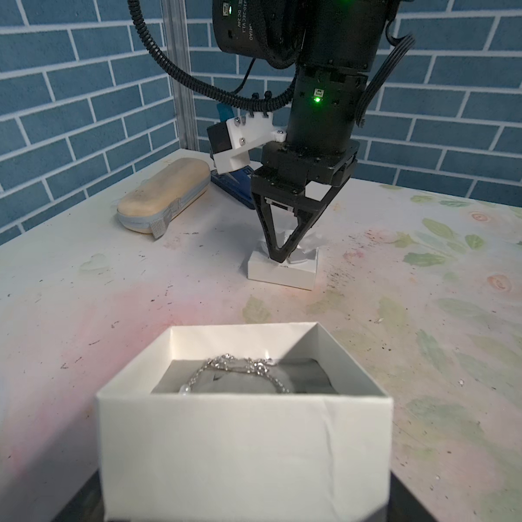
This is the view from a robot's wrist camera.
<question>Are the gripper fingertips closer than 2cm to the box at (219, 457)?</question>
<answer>no</answer>
